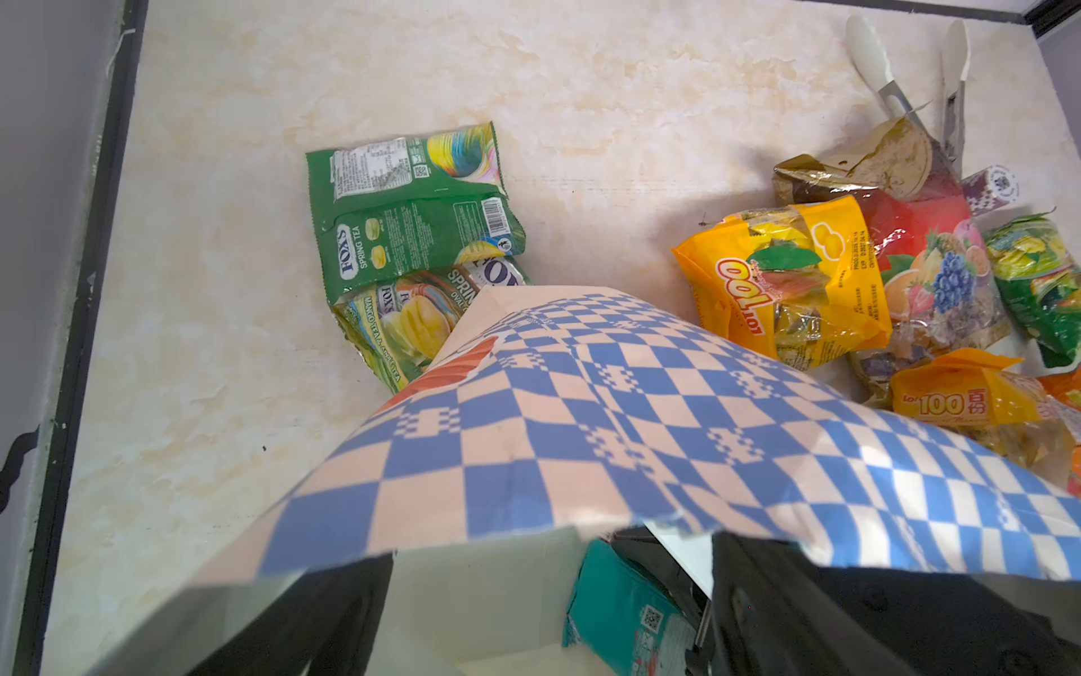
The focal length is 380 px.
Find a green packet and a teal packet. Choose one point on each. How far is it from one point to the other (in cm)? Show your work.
Green packet: at (411, 209), depth ≈ 31.9 cm
Teal packet: at (625, 618), depth ≈ 27.0 cm
Difference across the image ≈ 33.3 cm
Depth difference = 31.9 - 27.0 = 4.9 cm
Straight-line distance = √(difference across the image² + depth difference²) = √(33.3² + 4.9²) = 33.7 cm
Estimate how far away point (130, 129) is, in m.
0.331
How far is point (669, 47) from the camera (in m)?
0.437
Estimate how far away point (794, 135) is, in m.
0.439
